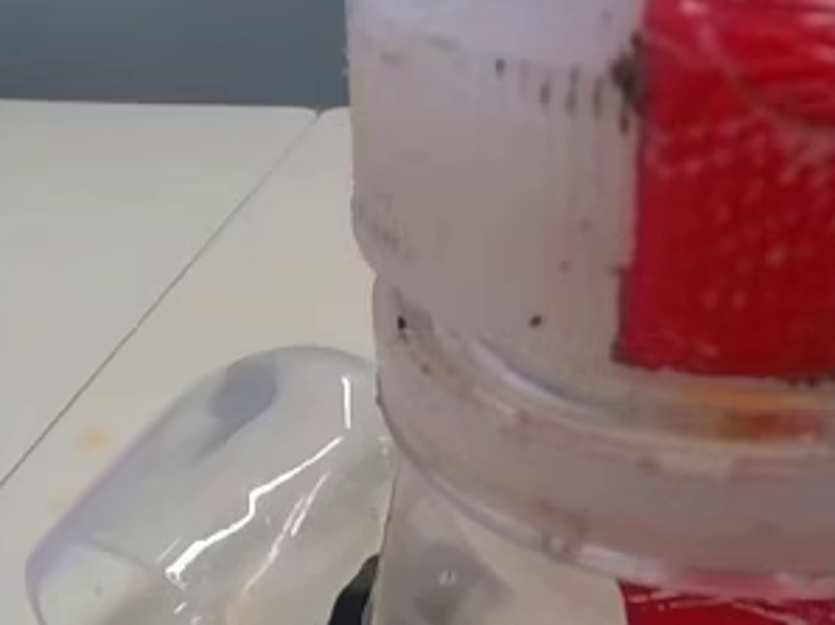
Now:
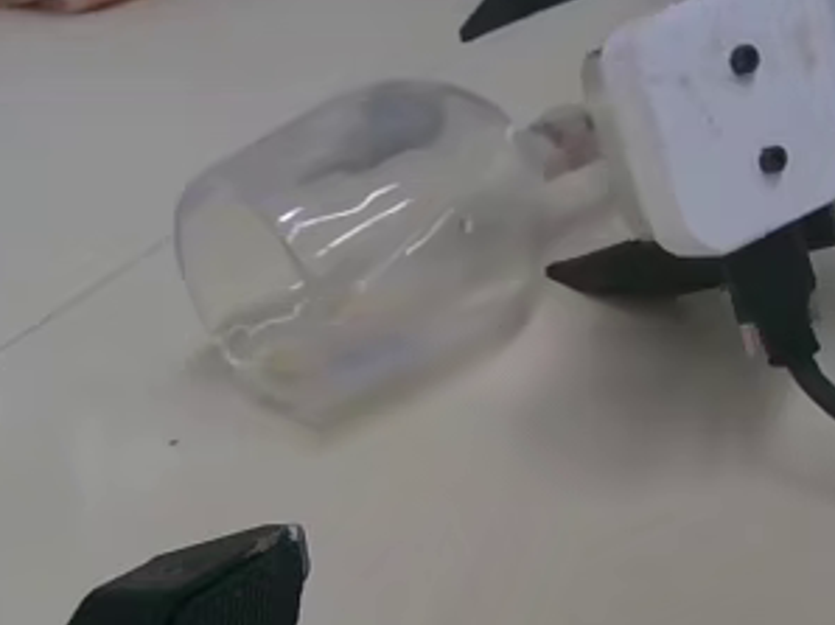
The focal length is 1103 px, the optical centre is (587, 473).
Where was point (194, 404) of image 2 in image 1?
out of view
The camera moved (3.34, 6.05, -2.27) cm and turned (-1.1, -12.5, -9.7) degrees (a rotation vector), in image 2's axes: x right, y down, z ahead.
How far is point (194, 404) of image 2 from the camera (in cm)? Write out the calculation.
Same point in image 1: out of view, so can't triangulate
Depth by eye ≈ 28.0 cm
